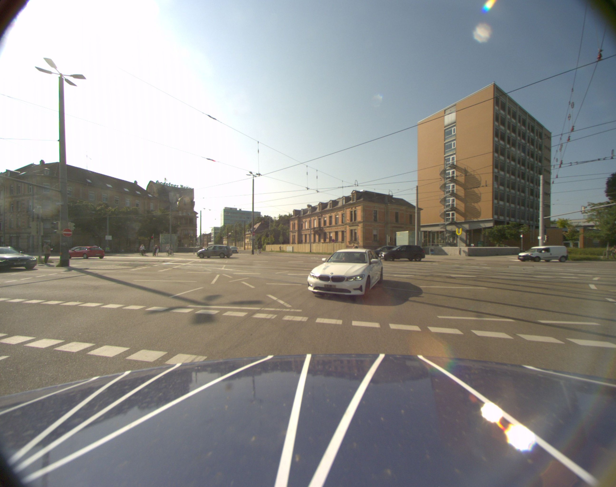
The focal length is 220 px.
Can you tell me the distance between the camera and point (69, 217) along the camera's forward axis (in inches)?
1702

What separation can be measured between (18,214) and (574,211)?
92834 millimetres

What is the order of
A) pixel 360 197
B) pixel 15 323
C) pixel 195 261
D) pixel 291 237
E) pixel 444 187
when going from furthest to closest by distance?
pixel 291 237, pixel 444 187, pixel 360 197, pixel 195 261, pixel 15 323

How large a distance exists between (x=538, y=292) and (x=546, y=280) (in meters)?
4.25

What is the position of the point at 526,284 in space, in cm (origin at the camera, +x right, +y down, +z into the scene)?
(1000, 174, 994)

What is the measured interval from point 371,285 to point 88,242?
67.3m

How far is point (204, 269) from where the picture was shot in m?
15.2

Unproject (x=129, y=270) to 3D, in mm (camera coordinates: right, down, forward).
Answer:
(-11913, 1616, 14377)

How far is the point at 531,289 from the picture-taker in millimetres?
8688

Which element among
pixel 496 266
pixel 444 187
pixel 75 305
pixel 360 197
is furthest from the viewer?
pixel 444 187

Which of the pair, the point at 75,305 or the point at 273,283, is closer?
the point at 75,305

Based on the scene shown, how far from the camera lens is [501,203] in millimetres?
51753

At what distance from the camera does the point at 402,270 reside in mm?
15200

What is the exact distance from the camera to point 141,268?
15.7m

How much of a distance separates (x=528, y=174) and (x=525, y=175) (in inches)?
118

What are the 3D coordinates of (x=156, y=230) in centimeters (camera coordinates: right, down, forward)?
(-3877, -394, 5502)

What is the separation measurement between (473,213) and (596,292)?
175 feet

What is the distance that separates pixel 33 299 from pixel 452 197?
6883 centimetres

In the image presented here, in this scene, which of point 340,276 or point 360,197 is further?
point 360,197

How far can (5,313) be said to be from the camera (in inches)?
222

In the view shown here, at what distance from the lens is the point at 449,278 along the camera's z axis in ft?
37.5

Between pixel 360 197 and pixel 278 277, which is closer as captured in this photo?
pixel 278 277

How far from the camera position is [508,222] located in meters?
55.0
